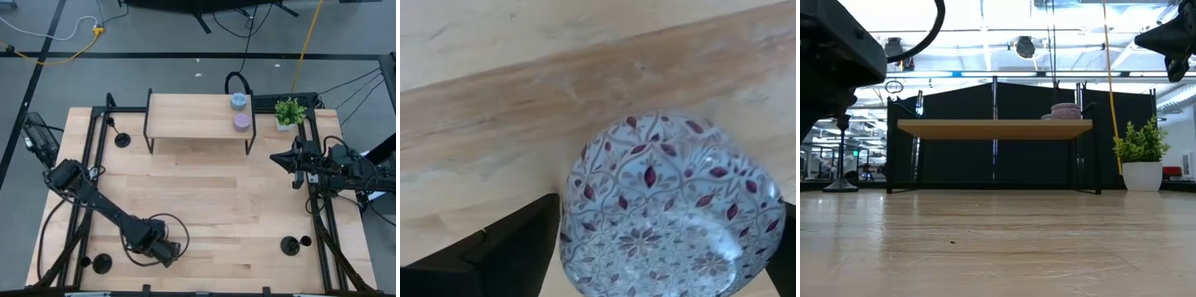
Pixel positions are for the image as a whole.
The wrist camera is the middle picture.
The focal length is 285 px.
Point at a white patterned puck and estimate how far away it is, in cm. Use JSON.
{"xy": [672, 211], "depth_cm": 6.8}
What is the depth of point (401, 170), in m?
0.109
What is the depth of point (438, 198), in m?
0.116
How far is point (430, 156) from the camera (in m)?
0.107
